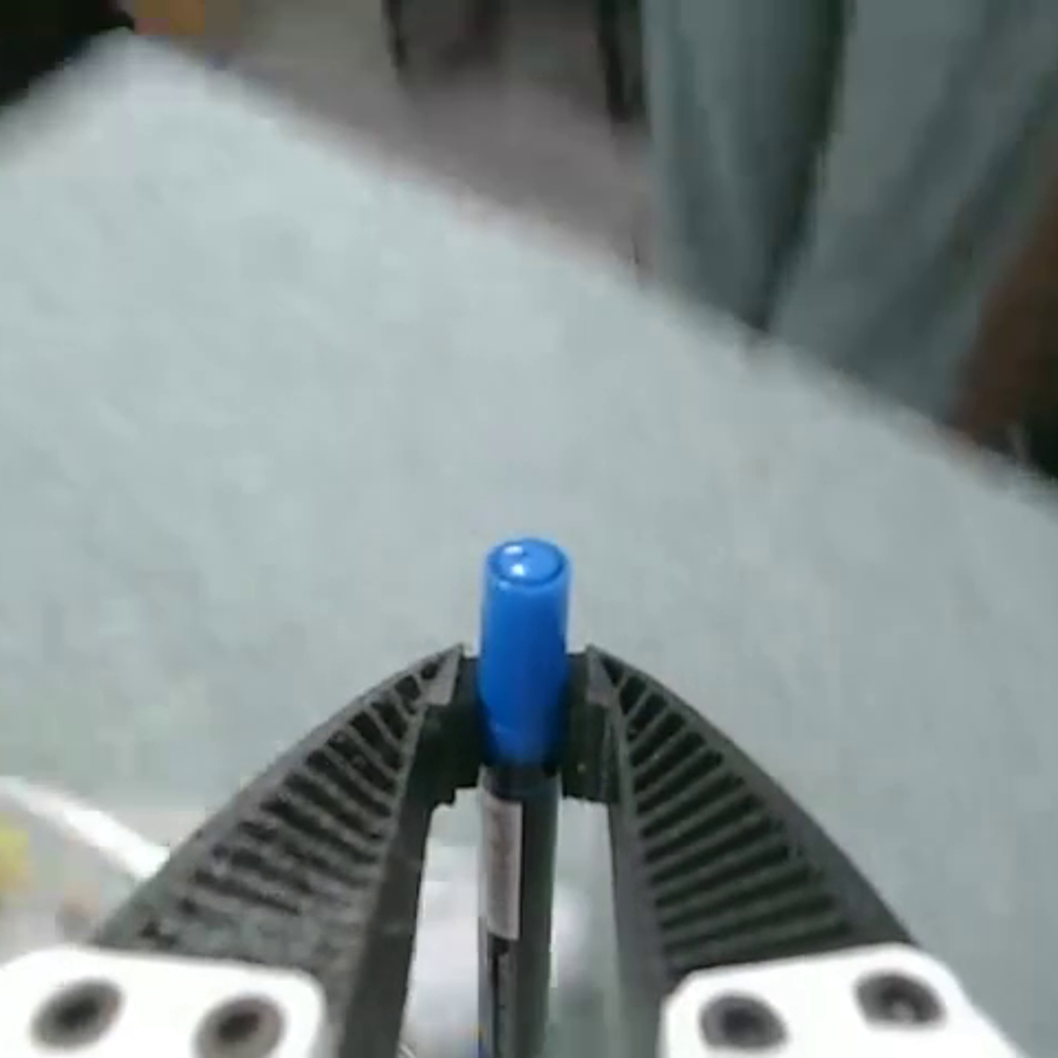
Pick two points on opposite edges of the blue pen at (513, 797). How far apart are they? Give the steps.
True span: about 1.1 cm
Opposite edges: (480, 797), (557, 799)
Apparent span = sqrt((557 - 480)^2 + (799 - 797)^2) = 77 px
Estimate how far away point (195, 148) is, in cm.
58.3
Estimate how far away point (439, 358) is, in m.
0.499
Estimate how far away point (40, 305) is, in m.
0.517
